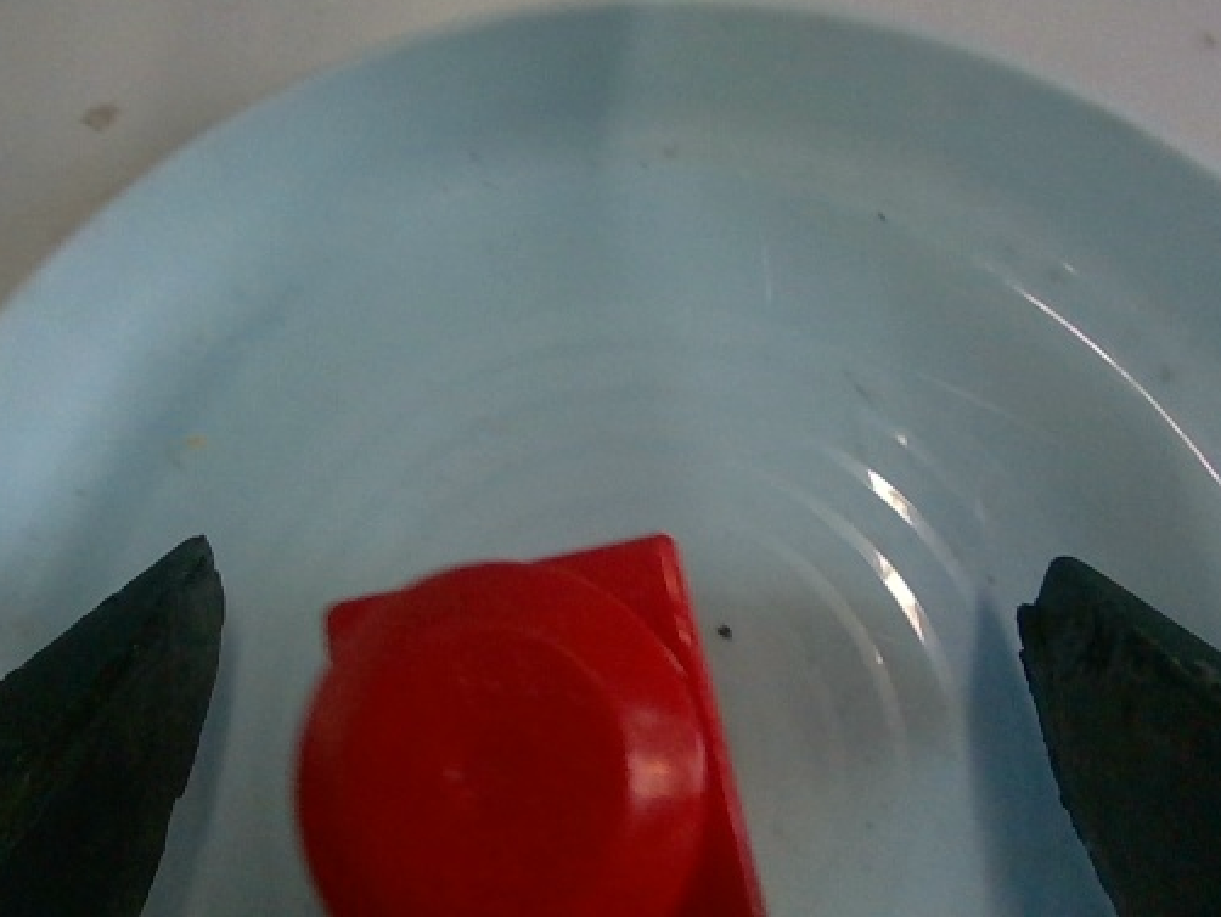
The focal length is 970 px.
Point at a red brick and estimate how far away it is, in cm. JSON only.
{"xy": [519, 735], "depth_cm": 6.8}
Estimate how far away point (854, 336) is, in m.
0.123
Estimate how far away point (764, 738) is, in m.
0.106
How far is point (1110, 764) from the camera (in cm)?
8.5
